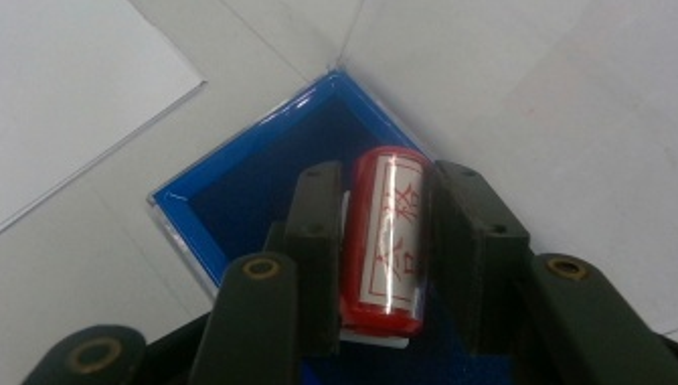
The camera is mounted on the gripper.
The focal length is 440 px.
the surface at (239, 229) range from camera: 147 mm
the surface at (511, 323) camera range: 76 mm
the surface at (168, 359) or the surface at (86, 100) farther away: the surface at (86, 100)
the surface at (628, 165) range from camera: 172 mm
